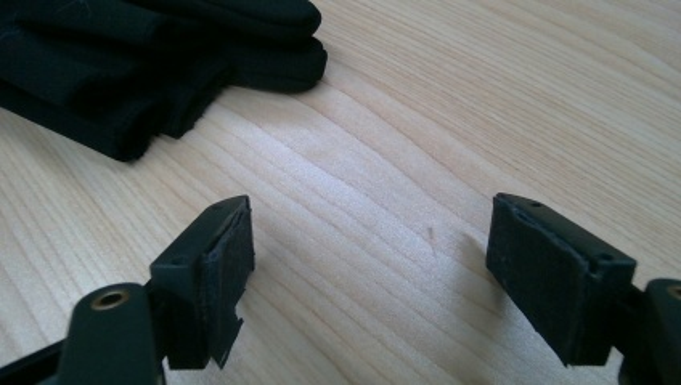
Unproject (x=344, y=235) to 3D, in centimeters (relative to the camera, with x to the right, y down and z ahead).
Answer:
(0.1, 1.3, 10.9)

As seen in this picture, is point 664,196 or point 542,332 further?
point 664,196

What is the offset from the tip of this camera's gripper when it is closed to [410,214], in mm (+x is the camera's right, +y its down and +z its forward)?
(14, 1, 0)

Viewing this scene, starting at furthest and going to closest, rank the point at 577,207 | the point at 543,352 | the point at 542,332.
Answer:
the point at 577,207 → the point at 543,352 → the point at 542,332

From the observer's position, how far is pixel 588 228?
0.111 m

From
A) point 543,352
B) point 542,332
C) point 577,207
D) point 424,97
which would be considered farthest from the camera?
point 424,97

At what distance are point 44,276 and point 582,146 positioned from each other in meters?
0.182

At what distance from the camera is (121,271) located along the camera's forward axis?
0.103m

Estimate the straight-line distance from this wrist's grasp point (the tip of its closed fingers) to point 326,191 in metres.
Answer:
0.015

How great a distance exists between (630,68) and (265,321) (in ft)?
0.576

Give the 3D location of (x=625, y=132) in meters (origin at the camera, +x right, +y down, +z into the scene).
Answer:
(0.107, -0.022, 0.130)

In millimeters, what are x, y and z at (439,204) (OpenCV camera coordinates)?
(33, 4, 115)

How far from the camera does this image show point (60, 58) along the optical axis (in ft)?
0.356

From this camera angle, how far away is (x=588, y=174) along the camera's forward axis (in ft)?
0.395

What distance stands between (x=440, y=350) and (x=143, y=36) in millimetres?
128

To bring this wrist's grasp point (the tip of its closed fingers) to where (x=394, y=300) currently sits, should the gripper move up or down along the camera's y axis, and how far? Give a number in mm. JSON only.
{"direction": "down", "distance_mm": 24}

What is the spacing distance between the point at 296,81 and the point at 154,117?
5.3 cm

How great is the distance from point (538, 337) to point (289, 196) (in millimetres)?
83

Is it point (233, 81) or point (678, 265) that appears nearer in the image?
point (678, 265)

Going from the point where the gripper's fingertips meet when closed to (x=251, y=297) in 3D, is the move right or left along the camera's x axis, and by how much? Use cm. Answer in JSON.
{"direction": "left", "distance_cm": 3.4}

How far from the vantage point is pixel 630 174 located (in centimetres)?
12.1

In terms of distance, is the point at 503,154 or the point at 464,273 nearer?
the point at 464,273

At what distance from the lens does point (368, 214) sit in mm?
113

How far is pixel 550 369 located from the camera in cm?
9.1

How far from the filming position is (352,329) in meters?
0.096

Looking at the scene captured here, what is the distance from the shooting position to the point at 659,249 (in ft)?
0.352

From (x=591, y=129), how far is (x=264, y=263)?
0.129 metres
